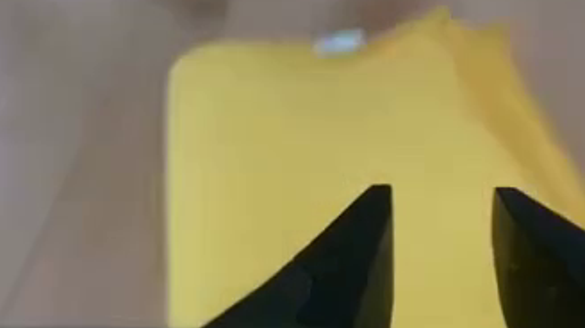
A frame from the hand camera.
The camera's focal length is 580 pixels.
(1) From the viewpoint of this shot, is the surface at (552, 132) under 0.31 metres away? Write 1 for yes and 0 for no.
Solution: 1
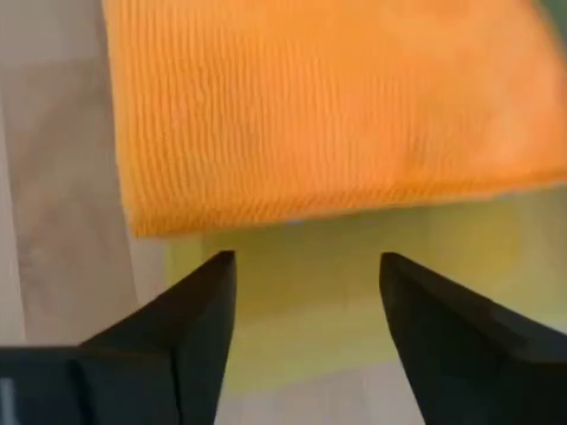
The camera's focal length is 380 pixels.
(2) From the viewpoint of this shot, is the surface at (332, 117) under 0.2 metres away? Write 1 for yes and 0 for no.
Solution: 1
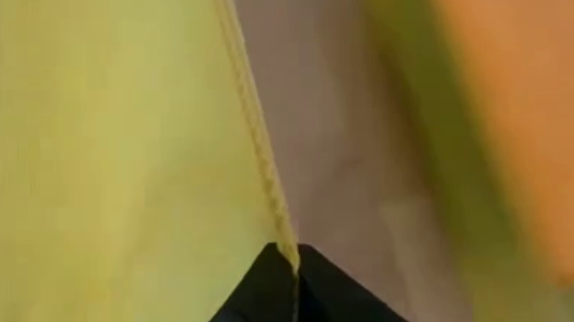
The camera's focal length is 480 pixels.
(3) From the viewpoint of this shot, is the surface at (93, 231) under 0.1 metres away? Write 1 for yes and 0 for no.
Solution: 0
